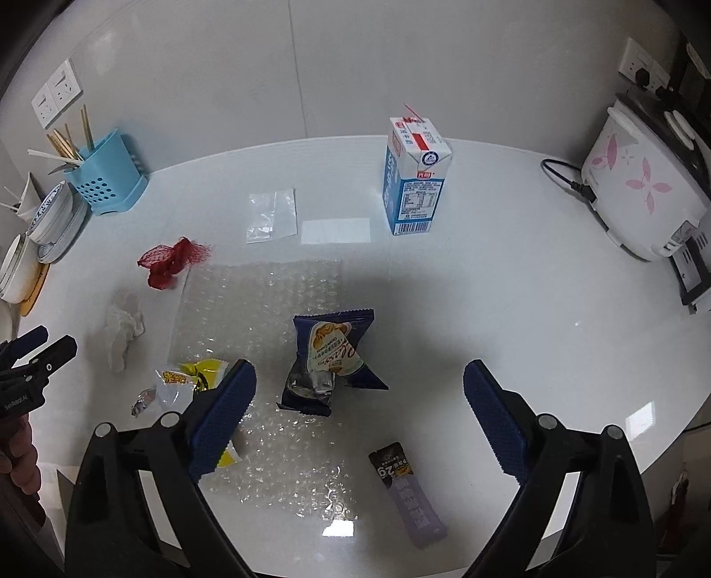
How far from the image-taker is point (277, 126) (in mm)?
352

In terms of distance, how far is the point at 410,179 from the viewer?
22.2 centimetres

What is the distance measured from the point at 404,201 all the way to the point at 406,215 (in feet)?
0.070

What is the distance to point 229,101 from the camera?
295mm

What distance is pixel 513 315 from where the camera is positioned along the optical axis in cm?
24.5

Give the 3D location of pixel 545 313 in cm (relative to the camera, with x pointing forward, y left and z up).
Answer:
(24.5, -19.6, -2.5)

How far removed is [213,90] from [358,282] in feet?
1.145

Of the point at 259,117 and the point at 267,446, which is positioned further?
the point at 259,117

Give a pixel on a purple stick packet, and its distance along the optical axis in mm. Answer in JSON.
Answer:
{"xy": [408, 493], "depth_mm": 171}

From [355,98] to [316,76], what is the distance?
65mm

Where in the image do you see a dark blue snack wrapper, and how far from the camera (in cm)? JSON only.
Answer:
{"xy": [330, 356], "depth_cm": 18.9}

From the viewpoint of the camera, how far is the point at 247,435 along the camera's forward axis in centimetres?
19.4

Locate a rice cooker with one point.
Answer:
(640,182)

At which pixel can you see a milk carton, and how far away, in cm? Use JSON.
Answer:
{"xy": [414, 175], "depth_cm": 21.8}

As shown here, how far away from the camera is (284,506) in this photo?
16.6cm

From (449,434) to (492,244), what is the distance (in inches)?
8.12

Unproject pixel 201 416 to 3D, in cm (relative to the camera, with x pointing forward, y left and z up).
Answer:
(6.4, 4.7, -3.7)

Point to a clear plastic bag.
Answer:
(272, 215)

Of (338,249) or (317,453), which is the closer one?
(317,453)

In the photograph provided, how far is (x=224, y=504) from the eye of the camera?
161 millimetres

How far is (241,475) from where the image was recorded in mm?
176

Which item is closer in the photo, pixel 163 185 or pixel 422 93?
pixel 422 93

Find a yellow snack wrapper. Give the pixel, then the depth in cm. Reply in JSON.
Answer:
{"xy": [191, 379], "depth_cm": 19.0}
